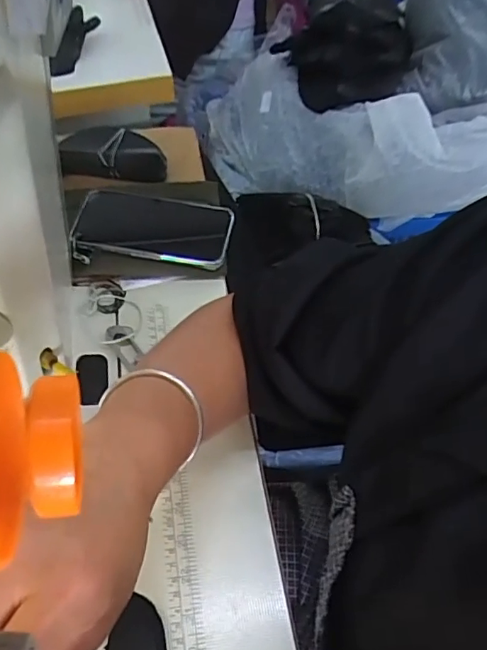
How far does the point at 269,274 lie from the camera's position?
0.684 meters

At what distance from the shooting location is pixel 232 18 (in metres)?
1.204

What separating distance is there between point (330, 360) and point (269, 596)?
0.182 m

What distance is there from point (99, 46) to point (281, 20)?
14.58 inches

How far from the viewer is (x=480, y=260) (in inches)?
9.79

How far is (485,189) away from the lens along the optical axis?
2.537 feet

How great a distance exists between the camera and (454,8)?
78.3 cm

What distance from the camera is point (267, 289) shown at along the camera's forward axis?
687 mm

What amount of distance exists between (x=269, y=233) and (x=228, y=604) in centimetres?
48.3

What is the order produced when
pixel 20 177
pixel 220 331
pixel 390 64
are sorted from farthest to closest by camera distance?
pixel 390 64 > pixel 220 331 > pixel 20 177

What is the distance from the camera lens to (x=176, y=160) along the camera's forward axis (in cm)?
69.4

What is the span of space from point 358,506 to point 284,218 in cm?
50.8

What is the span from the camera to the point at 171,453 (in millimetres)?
271

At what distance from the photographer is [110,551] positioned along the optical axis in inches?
7.14

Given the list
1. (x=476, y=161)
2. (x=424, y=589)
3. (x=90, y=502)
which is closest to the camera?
(x=90, y=502)

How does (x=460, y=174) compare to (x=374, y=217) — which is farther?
(x=374, y=217)

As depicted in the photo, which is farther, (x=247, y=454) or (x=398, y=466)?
(x=247, y=454)

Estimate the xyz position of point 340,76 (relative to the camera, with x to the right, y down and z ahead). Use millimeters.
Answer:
(141, -361, 784)

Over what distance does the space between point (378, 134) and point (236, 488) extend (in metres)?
0.528

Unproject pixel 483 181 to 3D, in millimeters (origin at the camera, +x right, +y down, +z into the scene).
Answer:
(333, -199, 751)

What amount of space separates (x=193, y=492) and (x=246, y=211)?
1.446 ft

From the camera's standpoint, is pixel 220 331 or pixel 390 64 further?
pixel 390 64

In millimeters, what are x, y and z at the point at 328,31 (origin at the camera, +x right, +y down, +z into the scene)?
(123, -428, 789)
